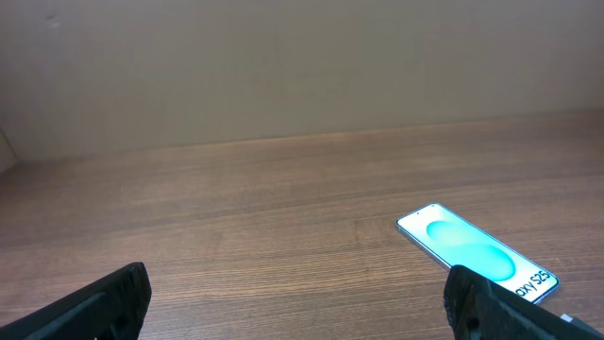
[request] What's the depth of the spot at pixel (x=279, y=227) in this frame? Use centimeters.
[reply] 38.6 centimeters
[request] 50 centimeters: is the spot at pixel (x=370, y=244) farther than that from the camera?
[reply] no
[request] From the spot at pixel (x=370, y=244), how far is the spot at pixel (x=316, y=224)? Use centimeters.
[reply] 7.3 centimeters
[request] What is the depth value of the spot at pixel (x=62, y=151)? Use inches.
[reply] 24.2 inches
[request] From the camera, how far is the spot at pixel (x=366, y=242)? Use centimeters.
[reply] 35.0 centimeters
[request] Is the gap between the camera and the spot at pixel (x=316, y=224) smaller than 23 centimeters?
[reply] no
